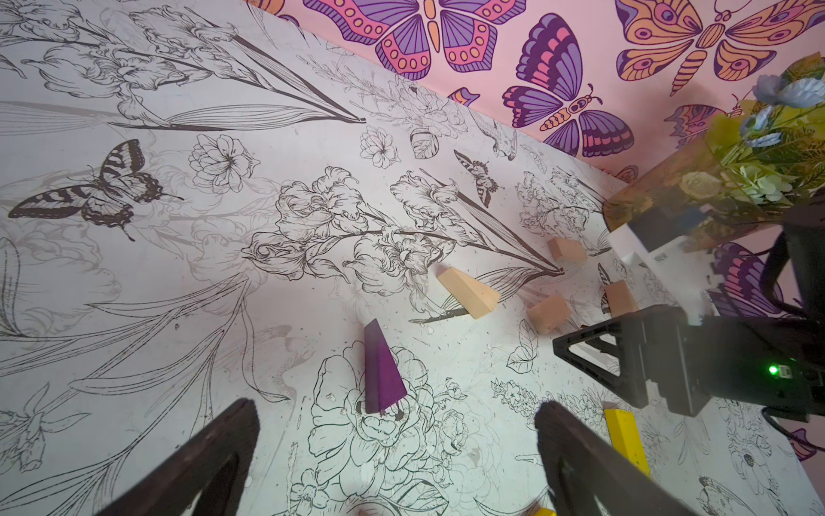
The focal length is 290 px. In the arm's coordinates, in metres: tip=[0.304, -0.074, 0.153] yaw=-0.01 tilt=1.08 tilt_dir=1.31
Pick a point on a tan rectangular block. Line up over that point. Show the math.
Tan rectangular block: at (471, 293)
Where the gripper would land: (312, 432)
Gap right in the image ≈ 0.136 m
Gap up in the image ≈ 0.116 m
Image right, in the arm's axes = (cos(yaw), sin(yaw)) = (cos(-0.01), sin(-0.01)) = (1.000, -0.010)
Image up, in the arm's axes = (-sin(yaw), cos(yaw)) = (0.010, 1.000)
Move = gap right · image right + gap up · image up = 0.136 · (1.000, -0.010) + 0.116 · (0.010, 1.000) = (0.137, 0.115) m
New position = tip + move = (0.304, -0.074) + (0.137, 0.115) = (0.441, 0.041) m
Distance to move = √(0.137² + 0.115²) = 0.179 m
Lined up before moving (within 0.02 m)? 0.179 ≥ 0.02, so no
